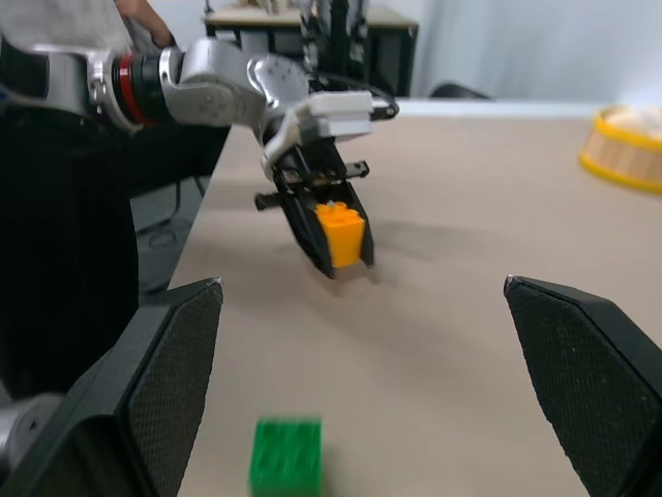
The spot at pixel x=112, y=245 has a depth from the camera of 85cm.
From the lens, the orange-yellow cube @ x=341, y=233 is about 30cm away.
Between the spot at pixel x=188, y=355 and the green cube @ x=284, y=469, the more distant from the lens is the green cube @ x=284, y=469.
